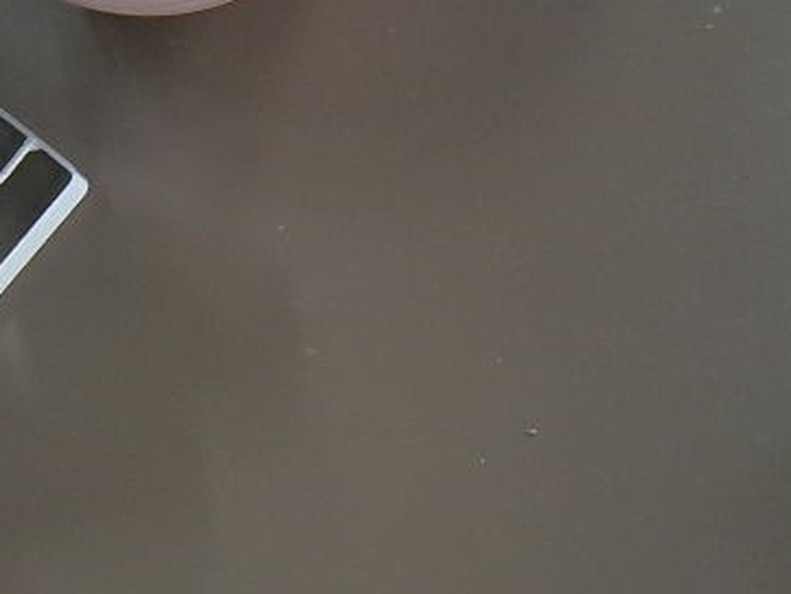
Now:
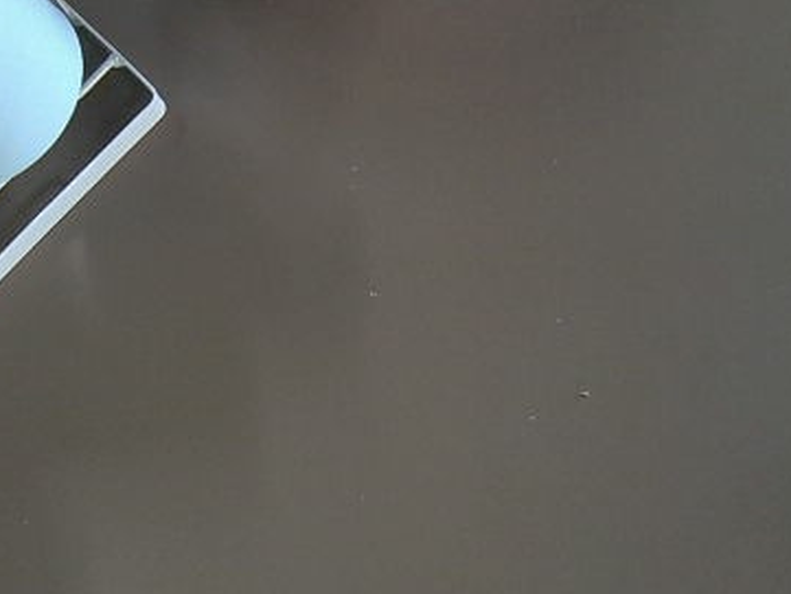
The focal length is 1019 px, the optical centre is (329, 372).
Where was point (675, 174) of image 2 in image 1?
[597, 202]
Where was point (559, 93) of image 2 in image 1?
[474, 133]
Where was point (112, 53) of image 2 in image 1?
[29, 138]
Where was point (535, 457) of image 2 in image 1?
[484, 499]
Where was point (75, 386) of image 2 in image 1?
[19, 471]
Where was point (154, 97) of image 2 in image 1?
[74, 176]
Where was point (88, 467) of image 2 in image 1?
[38, 551]
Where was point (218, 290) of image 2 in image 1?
[153, 360]
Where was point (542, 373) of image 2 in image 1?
[483, 414]
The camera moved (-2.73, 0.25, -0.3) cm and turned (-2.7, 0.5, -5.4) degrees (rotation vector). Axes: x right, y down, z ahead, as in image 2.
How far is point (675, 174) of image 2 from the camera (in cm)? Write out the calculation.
Match in image 1: (597, 202)
Lens distortion: small
Without the rotation = (597, 202) rotated by (2.7, -0.5, 5.4) degrees = (607, 179)
Parallax in x = 607 - 675 = -68 px
Pixels from centre = 607 - 329 = 278 px
Depth = (focal length * move right - pixels from centre * move ahead) / parallax = (1019 * (-2.73) - 278 * (-0.3)) / (-68) = (-2781.87 - (-83.4)) / (-68) = -2698.47 / (-68) = 39.7 cm
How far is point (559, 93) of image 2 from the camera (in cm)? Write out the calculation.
Match in image 1: (474, 133)
Lens distortion: small
Without the rotation = (474, 133) rotated by (2.7, -0.5, 5.4) degrees = (491, 97)
Parallax in x = 491 - 559 = -68 px
Pixels from centre = 491 - 329 = 162 px
Depth = (focal length * move right - pixels from centre * move ahead) / parallax = (1019 * (-2.73) - 162 * (-0.3)) / (-68) = (-2781.87 - (-48.6)) / (-68) = -2733.27 / (-68) = 40.2 cm
